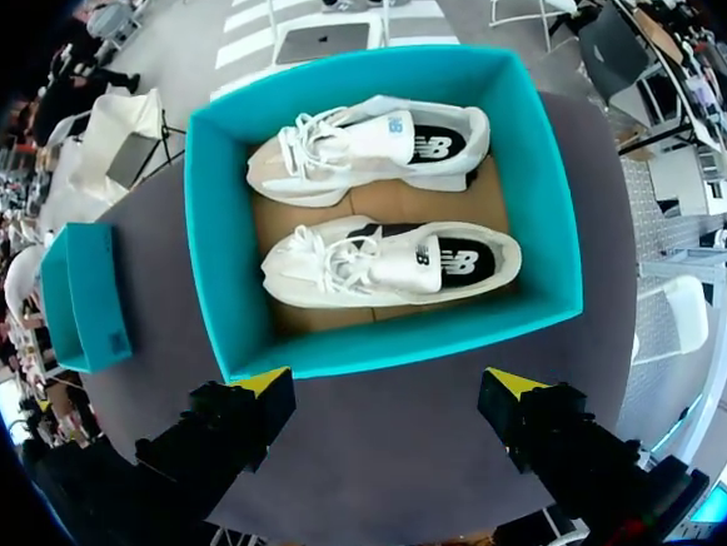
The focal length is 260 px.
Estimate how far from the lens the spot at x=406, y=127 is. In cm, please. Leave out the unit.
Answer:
22.8
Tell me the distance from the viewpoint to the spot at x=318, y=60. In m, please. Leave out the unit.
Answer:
0.197
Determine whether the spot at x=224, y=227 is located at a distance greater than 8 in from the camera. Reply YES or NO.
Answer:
YES
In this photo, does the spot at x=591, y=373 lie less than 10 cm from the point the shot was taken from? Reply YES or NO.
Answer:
NO
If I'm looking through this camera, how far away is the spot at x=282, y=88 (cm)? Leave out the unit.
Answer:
22.3
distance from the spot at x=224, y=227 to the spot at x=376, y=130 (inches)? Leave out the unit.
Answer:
7.8
